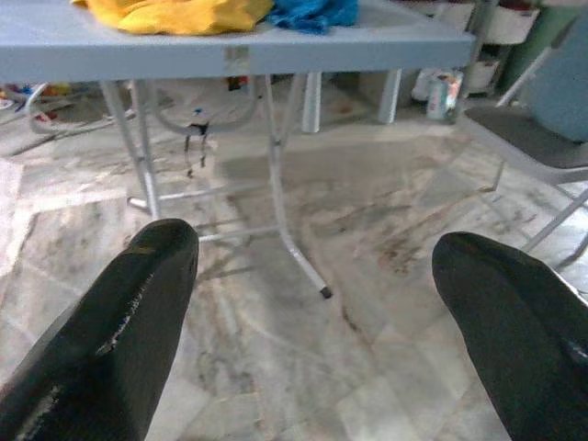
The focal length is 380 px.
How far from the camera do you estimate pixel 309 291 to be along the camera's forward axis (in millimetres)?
1064

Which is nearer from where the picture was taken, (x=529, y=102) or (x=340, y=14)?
(x=340, y=14)

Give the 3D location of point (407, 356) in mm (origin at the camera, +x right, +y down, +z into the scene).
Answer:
(283, 344, 934)

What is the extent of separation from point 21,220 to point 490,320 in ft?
4.862

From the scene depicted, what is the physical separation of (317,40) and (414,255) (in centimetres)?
85.4

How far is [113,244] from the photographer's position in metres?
1.166

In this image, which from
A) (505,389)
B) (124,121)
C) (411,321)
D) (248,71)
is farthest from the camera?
(411,321)

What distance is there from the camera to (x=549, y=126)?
1.024 m

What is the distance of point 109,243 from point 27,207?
369 millimetres

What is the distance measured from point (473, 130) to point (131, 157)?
918 millimetres

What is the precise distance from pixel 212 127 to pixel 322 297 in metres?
0.547

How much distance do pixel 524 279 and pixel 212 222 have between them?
48.60 inches

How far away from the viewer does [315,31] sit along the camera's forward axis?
0.508m

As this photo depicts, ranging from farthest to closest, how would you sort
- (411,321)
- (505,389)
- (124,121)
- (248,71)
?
(411,321)
(124,121)
(248,71)
(505,389)

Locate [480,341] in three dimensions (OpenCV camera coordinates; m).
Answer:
(0.042, 0.027, 0.083)

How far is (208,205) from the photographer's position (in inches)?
52.32

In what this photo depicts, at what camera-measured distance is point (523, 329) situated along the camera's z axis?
0.221 feet

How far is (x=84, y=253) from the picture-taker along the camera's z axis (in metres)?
1.136

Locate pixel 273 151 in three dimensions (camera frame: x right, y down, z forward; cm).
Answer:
(-5.8, -18.6, 100.0)

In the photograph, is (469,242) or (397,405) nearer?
(469,242)

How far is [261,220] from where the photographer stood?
1.282 m

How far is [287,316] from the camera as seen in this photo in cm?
100.3

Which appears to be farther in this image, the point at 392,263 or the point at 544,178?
the point at 392,263
